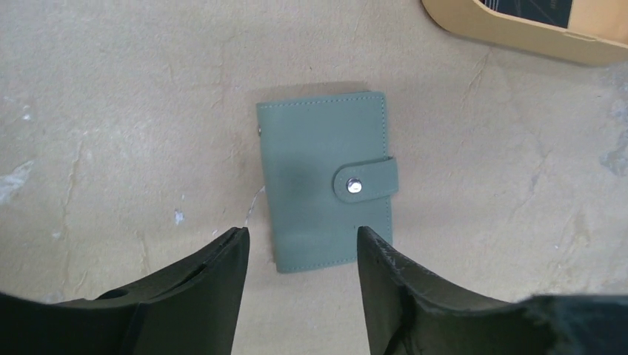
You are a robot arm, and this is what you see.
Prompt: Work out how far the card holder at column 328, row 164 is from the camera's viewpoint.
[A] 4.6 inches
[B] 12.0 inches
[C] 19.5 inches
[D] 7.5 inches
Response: D

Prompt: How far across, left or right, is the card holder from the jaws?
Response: 0.5 inches right

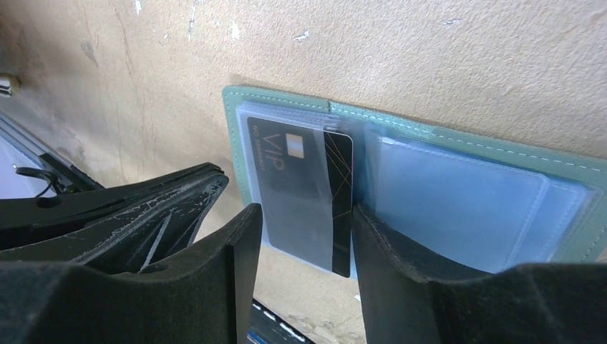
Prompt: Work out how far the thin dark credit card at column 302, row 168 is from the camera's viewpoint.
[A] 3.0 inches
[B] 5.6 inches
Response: B

